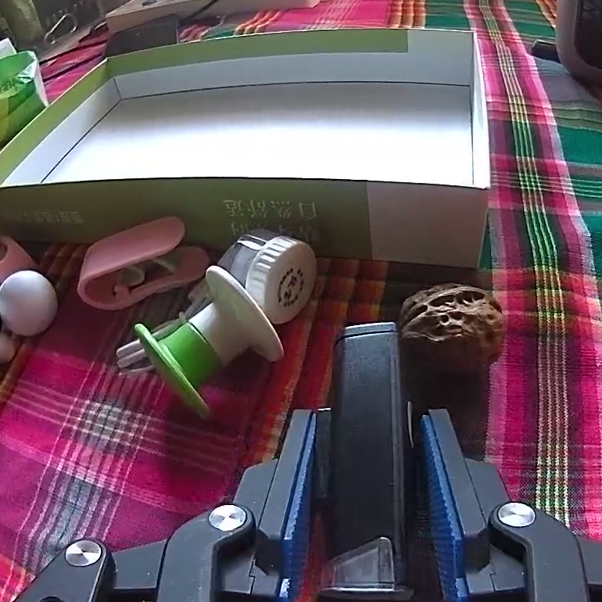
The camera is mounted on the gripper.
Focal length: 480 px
nearest pick (the box at pixel (349, 141), the walnut at pixel (448, 324))	The walnut.
estimated 3D distance, the walnut at pixel (448, 324) to the box at pixel (349, 141)	130mm.
breadth of the walnut at pixel (448, 324)	30mm.
